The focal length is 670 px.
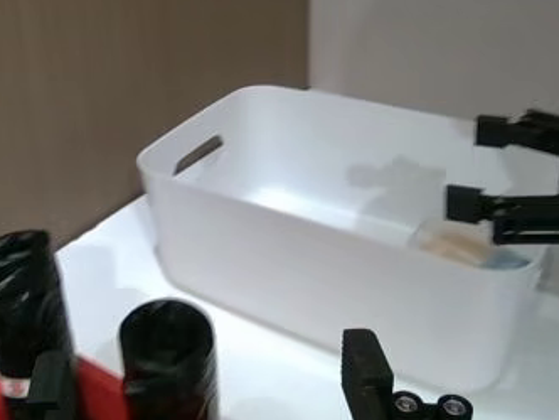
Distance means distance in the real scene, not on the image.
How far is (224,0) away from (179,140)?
0.235 meters

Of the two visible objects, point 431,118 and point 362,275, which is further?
point 431,118

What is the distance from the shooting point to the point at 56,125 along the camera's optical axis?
564 mm

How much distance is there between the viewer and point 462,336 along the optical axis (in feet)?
1.426

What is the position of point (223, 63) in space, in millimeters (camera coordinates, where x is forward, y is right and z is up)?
(748, -65, 168)

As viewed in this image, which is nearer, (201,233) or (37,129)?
(201,233)

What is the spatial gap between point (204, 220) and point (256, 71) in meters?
0.366

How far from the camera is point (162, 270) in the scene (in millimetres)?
586

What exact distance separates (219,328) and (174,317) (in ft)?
0.769

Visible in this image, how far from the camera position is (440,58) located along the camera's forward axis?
813 millimetres

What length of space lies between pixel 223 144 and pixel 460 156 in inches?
8.30

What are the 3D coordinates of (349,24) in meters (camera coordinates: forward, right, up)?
(0.857, 0.089, 0.239)

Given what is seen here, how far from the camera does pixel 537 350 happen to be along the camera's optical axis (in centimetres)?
51.9

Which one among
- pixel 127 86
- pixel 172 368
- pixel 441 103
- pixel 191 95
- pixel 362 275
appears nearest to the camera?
pixel 172 368

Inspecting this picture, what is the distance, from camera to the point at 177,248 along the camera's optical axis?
534 millimetres

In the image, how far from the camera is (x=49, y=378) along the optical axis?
0.549 feet

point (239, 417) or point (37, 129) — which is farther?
point (37, 129)

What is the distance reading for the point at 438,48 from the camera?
80.8 cm

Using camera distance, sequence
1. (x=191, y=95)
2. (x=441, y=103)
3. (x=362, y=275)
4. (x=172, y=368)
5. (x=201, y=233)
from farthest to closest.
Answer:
(x=441, y=103) > (x=191, y=95) > (x=201, y=233) > (x=362, y=275) > (x=172, y=368)

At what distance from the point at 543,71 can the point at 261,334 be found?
1.489 ft

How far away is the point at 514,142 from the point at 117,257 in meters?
0.351

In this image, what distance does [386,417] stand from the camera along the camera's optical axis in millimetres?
165

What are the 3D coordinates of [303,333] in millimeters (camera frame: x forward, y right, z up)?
(510, 16, -90)
